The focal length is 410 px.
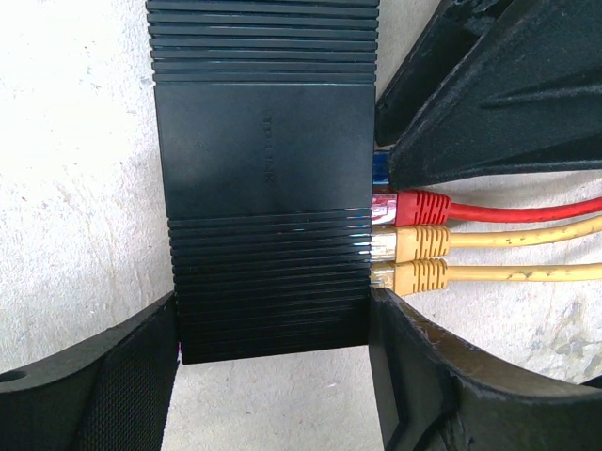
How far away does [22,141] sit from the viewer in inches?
5.20

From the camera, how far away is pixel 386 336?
0.12m

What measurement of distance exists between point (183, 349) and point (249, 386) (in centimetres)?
5.9

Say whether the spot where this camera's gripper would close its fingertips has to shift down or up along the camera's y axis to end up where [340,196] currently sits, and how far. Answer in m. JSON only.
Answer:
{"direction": "up", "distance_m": 0.035}

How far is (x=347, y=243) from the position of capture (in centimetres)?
13.3

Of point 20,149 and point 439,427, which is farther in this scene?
point 20,149

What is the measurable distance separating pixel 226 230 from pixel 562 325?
0.621ft

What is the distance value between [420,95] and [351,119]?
0.04 meters

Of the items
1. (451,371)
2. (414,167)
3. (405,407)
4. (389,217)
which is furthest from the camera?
(389,217)

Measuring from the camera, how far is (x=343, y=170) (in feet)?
0.41

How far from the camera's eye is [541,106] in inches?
4.37

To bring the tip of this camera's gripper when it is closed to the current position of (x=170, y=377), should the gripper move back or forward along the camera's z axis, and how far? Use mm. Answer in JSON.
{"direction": "back", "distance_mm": 30}

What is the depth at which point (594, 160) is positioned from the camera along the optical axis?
0.11 m

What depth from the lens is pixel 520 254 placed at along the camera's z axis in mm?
190

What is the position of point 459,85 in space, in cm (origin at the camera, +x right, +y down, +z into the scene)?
(4.2, -3.8, 10.7)

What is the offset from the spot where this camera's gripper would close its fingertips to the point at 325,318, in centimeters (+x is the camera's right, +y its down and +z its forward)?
(1.5, 0.6, -1.1)

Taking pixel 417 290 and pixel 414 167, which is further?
pixel 417 290

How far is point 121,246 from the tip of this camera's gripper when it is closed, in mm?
62

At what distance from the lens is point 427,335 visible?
9.9 cm

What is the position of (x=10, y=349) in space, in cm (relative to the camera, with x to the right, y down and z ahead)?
(-10.9, 4.6, 15.1)

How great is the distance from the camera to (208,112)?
0.12 metres

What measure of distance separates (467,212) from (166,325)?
0.380 ft

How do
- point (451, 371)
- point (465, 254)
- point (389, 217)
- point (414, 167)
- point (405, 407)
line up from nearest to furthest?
1. point (451, 371)
2. point (405, 407)
3. point (414, 167)
4. point (389, 217)
5. point (465, 254)

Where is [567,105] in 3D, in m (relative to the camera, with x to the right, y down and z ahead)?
(0.074, -0.033, 0.111)

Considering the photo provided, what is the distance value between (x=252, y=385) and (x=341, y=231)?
9.1 cm

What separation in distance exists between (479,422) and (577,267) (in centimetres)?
14.7

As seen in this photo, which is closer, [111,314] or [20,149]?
[20,149]
